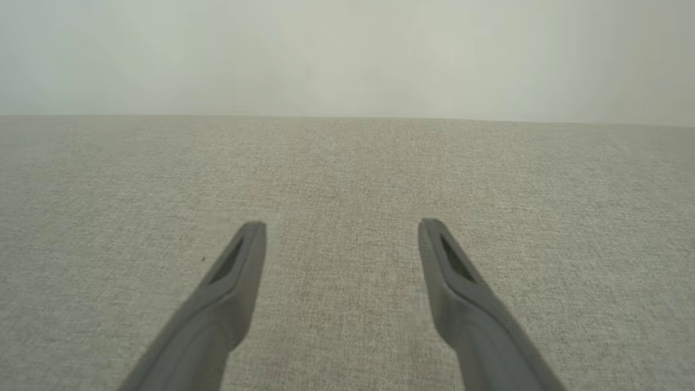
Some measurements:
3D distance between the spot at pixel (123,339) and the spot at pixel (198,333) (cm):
9.8
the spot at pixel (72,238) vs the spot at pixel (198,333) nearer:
spot at pixel (198,333)
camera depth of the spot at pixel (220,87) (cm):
52.2
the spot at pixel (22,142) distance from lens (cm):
31.5
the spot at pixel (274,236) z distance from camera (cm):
19.5
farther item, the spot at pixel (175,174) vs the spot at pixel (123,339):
spot at pixel (175,174)
